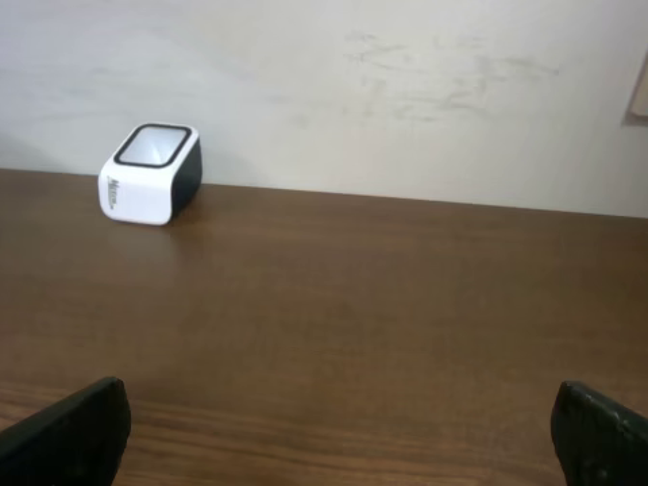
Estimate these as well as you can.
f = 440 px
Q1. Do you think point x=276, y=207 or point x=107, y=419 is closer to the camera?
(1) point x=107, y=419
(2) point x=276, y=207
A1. 1

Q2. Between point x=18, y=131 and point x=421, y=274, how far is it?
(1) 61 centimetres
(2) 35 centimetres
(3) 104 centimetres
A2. 1

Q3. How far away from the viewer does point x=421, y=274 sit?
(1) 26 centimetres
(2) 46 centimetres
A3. 2

